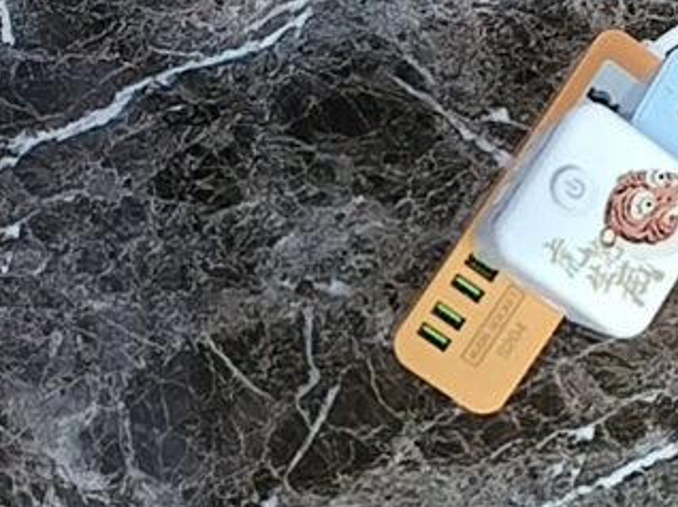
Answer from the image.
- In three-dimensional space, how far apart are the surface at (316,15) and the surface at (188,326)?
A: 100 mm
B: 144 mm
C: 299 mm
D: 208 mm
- B
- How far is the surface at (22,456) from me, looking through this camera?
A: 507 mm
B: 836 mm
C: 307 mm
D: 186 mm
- C
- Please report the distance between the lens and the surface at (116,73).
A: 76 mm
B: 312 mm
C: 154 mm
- B
